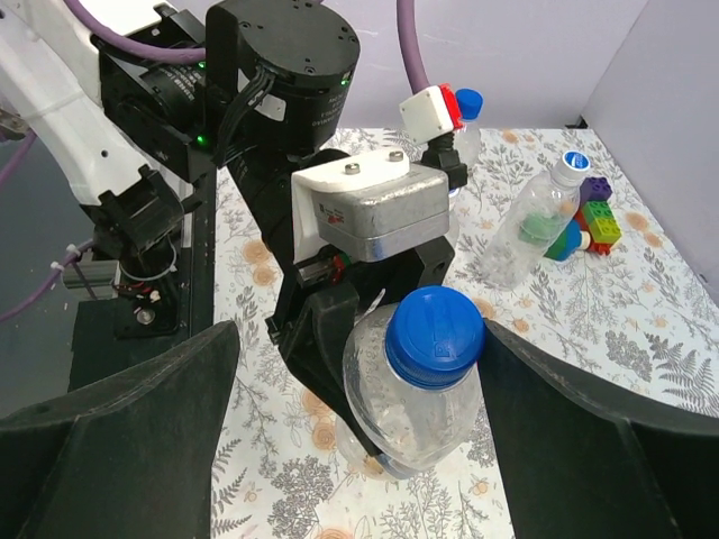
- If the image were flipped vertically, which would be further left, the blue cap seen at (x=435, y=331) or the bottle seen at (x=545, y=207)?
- the blue cap
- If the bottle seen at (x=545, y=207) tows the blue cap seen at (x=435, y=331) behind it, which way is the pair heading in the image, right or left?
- right
